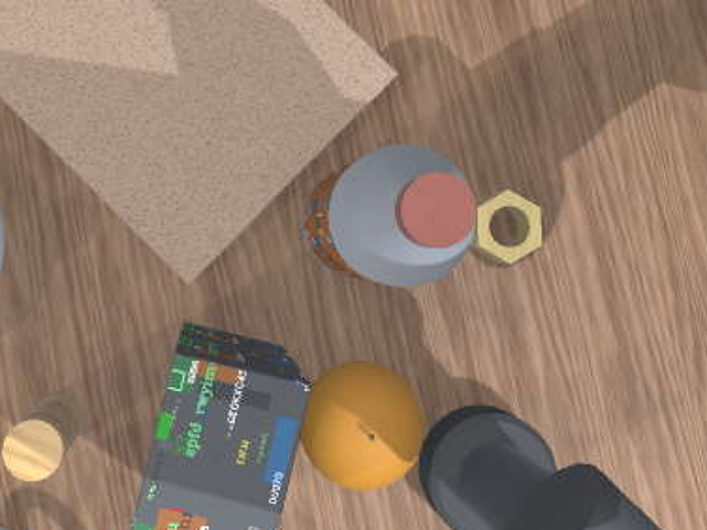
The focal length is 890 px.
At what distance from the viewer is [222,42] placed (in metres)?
0.509

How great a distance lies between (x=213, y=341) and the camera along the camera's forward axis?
0.469 metres

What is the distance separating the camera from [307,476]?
21.69 inches

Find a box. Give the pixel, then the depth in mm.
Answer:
(219, 467), 388 mm

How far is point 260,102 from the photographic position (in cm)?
51.4

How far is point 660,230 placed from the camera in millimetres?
584

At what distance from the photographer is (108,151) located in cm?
50.0

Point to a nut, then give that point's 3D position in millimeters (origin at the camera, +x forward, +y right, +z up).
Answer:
(525,226), at (556, 102, 25)
